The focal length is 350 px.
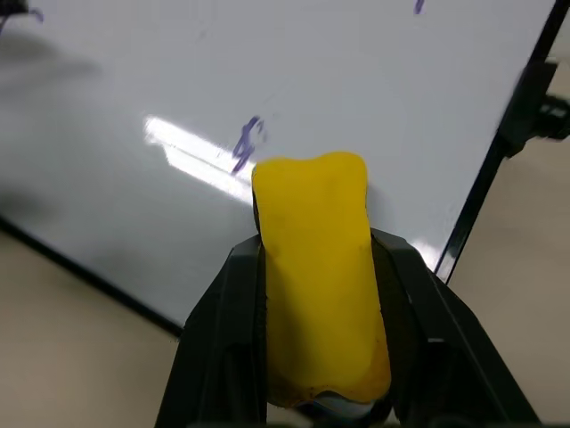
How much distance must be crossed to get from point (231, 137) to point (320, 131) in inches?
1.27

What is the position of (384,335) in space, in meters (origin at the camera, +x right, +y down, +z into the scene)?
(0.025, 0.030, 0.085)

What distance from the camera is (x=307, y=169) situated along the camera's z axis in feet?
0.341

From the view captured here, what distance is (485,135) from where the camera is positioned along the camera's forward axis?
0.120m

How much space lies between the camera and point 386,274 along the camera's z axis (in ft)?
0.269

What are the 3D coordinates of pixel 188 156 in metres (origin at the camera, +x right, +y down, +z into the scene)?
(-0.033, -0.020, 0.127)

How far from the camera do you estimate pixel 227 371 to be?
61 mm

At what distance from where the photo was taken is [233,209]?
0.120m

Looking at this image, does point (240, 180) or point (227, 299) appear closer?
point (227, 299)

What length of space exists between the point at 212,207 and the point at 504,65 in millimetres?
117

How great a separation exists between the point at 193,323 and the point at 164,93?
9.9 centimetres

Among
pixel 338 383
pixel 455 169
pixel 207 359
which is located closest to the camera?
pixel 207 359

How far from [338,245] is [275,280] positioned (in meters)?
0.019

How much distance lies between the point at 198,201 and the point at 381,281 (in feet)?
0.220

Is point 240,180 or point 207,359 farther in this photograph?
point 240,180

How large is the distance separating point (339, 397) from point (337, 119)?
0.294 ft

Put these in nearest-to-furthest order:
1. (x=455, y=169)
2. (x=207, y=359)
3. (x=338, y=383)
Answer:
(x=207, y=359) → (x=338, y=383) → (x=455, y=169)

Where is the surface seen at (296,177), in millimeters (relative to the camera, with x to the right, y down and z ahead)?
(4, -10, 103)

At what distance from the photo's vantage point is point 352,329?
86 mm

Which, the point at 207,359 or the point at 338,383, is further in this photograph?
the point at 338,383

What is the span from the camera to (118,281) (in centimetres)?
10.8

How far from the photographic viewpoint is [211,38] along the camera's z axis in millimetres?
139

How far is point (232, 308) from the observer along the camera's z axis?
2.67 inches
